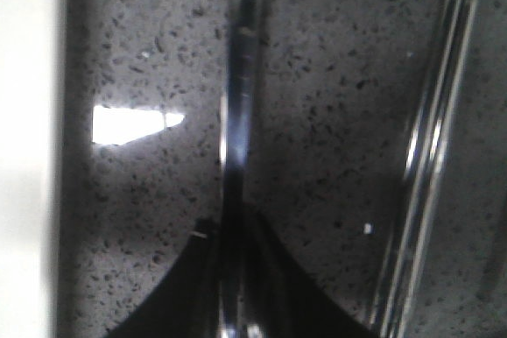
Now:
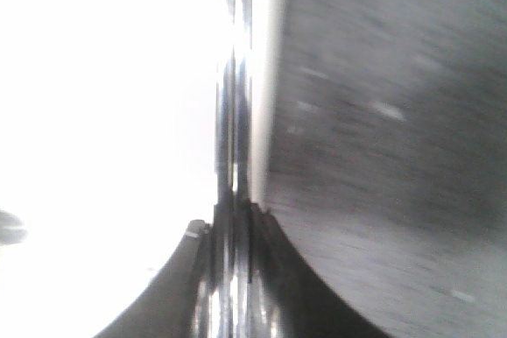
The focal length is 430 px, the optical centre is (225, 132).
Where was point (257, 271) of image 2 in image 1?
on the gripper
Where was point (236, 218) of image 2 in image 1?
moved
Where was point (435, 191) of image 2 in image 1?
[351, 93]
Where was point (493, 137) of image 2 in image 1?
[424, 7]
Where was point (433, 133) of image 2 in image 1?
[343, 8]
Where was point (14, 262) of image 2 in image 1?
out of view
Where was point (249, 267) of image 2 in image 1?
moved
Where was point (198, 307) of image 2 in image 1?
on the gripper
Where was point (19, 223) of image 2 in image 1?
out of view
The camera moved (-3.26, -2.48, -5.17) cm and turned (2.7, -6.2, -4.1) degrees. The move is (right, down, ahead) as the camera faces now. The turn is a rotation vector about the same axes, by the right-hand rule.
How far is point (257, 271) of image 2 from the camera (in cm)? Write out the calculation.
In image 1: it moves with the camera, so can't triangulate
Estimated depth: about 9.7 cm
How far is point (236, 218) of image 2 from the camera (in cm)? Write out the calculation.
In image 1: it moved, so can't triangulate
Estimated depth: about 11.1 cm
